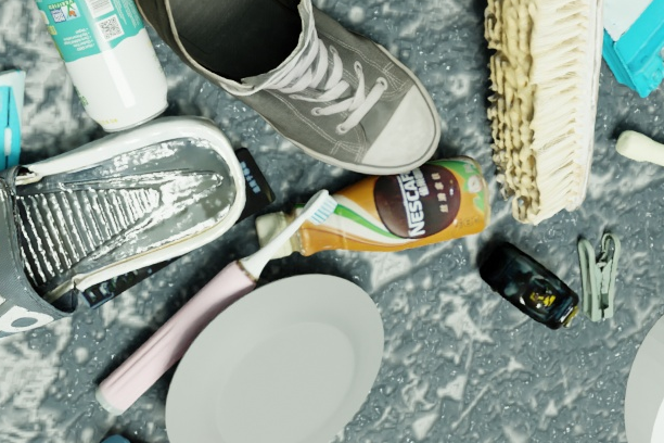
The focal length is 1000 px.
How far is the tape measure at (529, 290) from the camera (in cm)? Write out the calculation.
Opposite edges: (484, 251), (573, 318)
Physical span parallel to the image plane: about 8.7 cm
Span in pixels = sqrt((573 - 484)^2 + (318 - 251)^2) = 111 px
Distance = focal length * physical span / span in pixels = 1000 * 8.7 / 111 = 78.4 cm
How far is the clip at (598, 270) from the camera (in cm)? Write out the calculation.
Opposite edges: (603, 231), (610, 317)
Physical span parallel to the image plane: about 7.2 cm
Span in pixels = sqrt((610 - 603)^2 + (317 - 231)^2) = 86 px
Distance = focal length * physical span / span in pixels = 1000 * 7.2 / 86 = 83.7 cm
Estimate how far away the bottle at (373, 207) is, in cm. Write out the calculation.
Opposite edges: (260, 244), (488, 187)
Physical span parallel to the image plane: about 17.0 cm
Span in pixels = sqrt((488 - 260)^2 + (244 - 187)^2) = 235 px
Distance = focal length * physical span / span in pixels = 1000 * 17.0 / 235 = 72.3 cm
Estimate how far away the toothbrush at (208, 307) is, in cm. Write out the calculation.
Opposite edges: (101, 407), (326, 191)
Physical span parallel to the image plane: about 21.7 cm
Span in pixels = sqrt((326 - 101)^2 + (407 - 191)^2) = 312 px
Distance = focal length * physical span / span in pixels = 1000 * 21.7 / 312 = 69.6 cm
